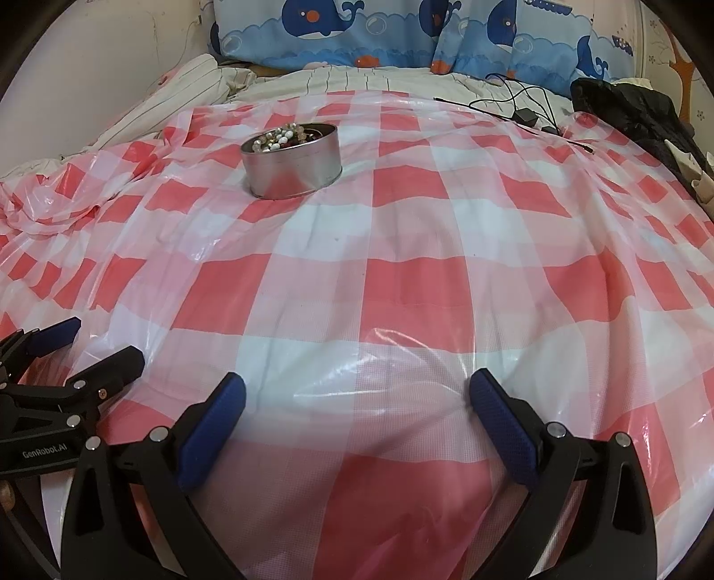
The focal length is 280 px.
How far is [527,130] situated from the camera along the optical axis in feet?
1.132

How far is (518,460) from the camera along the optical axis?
6.3 centimetres

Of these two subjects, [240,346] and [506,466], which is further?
[240,346]

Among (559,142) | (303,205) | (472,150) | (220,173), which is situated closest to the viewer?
(303,205)

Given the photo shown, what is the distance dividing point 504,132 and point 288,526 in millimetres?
420

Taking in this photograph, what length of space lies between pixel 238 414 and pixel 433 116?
0.456 metres

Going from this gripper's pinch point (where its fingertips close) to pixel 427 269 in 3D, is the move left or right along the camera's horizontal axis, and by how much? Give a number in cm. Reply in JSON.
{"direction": "right", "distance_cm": 3.6}

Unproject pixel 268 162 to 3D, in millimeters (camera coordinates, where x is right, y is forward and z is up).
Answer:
(-77, 208, 118)

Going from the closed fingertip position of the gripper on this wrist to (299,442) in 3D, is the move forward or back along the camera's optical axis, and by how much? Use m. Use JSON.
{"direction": "back", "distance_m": 0.037}

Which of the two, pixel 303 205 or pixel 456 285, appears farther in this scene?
pixel 303 205

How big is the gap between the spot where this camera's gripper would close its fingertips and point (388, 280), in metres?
0.050

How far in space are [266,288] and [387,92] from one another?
0.528m

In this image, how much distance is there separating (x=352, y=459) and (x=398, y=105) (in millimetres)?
538

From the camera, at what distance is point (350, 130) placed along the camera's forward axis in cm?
31.6

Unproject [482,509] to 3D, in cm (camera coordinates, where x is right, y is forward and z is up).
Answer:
(4.4, 6.9, -7.5)

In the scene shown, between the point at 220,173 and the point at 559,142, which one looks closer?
the point at 220,173

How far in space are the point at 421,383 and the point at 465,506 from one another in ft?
0.178

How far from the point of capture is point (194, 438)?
65 millimetres

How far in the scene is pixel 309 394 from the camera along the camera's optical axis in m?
0.106

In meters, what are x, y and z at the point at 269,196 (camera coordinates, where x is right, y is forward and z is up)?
(-0.082, 0.232, 0.096)

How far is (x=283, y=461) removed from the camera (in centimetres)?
8.7

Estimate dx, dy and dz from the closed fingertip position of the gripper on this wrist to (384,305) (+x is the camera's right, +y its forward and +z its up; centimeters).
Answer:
(1.1, 0.2, 3.4)

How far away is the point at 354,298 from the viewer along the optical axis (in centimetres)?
13.6

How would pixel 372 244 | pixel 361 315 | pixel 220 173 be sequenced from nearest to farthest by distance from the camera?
pixel 361 315
pixel 372 244
pixel 220 173

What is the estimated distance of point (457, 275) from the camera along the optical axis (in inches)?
5.54

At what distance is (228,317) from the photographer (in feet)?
0.439
